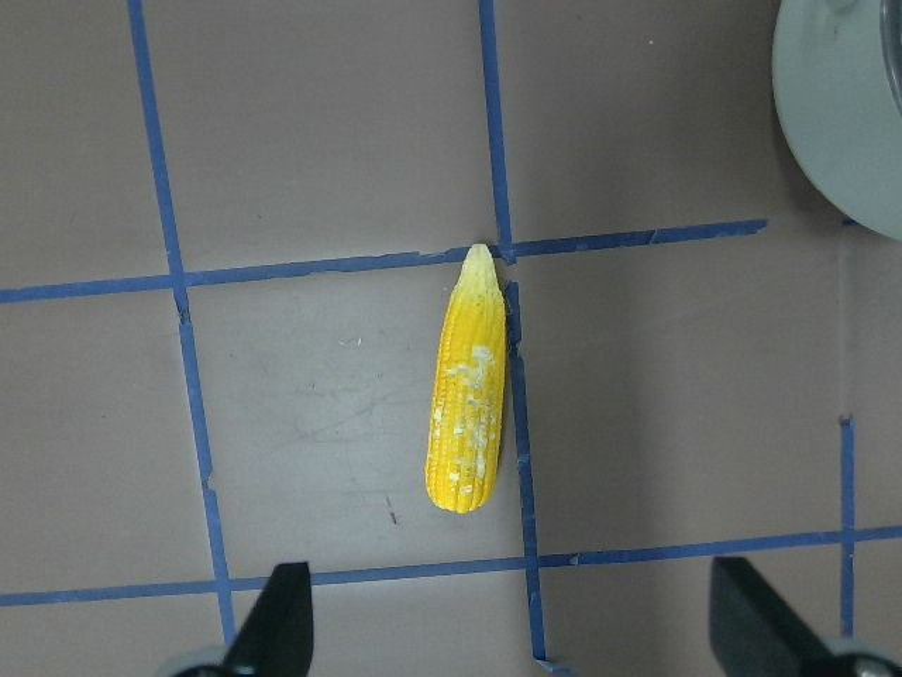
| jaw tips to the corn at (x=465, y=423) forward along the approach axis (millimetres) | 281 |
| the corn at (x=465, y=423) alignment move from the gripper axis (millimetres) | 5 to the left and 29 down |
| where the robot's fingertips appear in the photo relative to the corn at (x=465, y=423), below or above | below |
